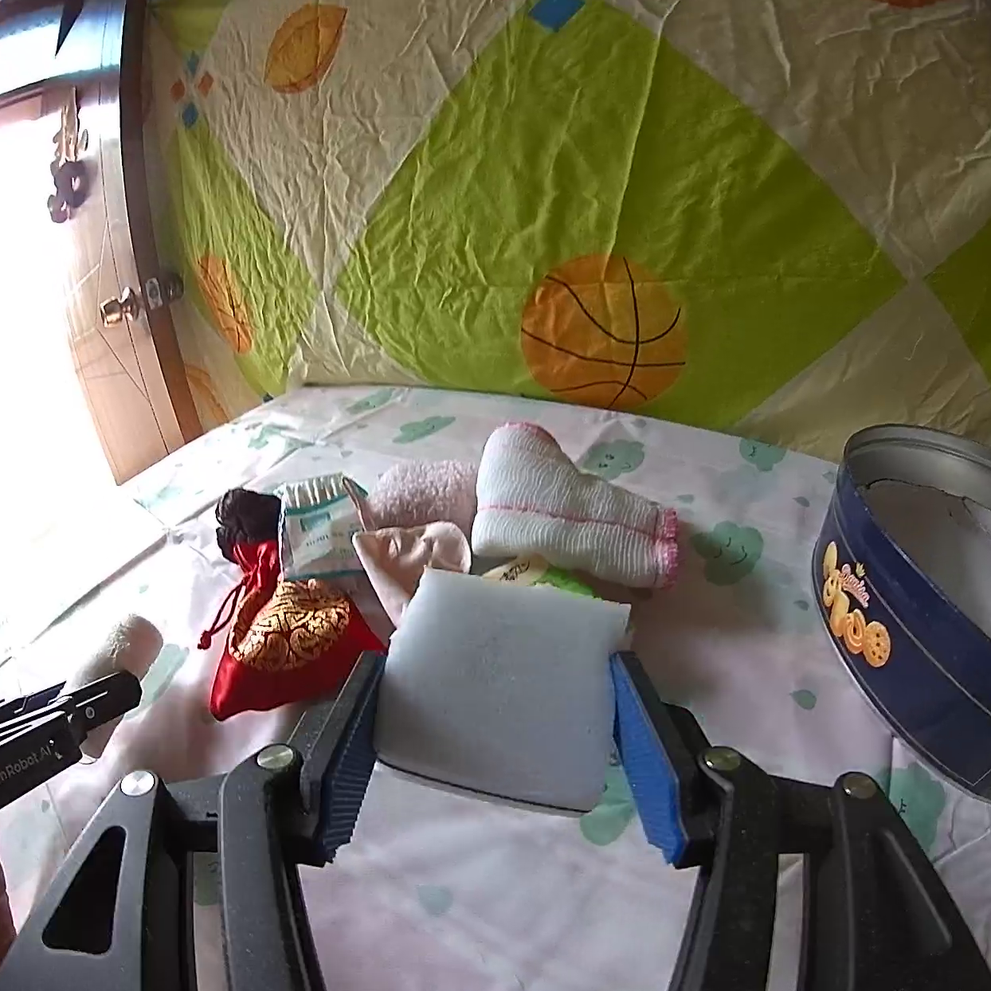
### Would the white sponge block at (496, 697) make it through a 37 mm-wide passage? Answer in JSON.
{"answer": false}

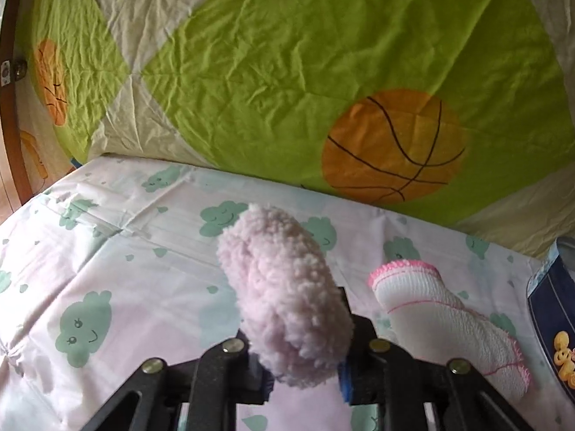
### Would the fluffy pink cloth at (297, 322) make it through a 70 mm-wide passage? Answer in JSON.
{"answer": true}

